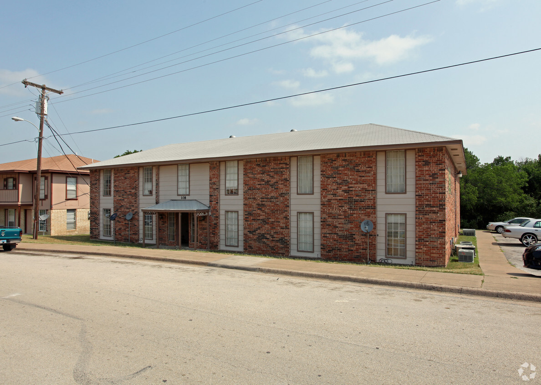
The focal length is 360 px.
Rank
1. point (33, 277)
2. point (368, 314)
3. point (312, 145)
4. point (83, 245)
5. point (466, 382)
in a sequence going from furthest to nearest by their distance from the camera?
point (83, 245), point (312, 145), point (33, 277), point (368, 314), point (466, 382)

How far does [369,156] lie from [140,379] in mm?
12757

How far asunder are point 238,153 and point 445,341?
46.7 feet

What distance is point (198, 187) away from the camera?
789 inches

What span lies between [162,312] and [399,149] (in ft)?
36.7

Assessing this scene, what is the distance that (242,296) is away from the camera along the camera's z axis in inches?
350

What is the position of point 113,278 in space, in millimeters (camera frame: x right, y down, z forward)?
(-4848, 2639, 11250)

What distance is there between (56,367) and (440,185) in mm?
13368

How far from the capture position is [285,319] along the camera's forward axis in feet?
23.0

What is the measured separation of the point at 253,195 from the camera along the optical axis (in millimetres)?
18094

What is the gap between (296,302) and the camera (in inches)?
328

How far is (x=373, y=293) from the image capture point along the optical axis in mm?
9398

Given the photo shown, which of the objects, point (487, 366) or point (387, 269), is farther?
point (387, 269)

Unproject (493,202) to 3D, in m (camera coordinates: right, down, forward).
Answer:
(24.62, 1.13, 40.12)

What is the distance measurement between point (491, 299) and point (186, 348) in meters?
7.33

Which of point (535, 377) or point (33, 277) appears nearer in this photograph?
point (535, 377)

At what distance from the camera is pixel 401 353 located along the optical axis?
212 inches

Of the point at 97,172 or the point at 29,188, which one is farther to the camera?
the point at 29,188

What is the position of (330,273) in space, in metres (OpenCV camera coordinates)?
(1.92, 2.57, 11.57)

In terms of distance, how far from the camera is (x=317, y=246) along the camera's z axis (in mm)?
16359

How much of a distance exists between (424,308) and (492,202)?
38.8 m

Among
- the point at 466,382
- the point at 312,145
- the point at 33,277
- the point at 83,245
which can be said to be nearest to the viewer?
the point at 466,382

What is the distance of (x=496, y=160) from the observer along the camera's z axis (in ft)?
219
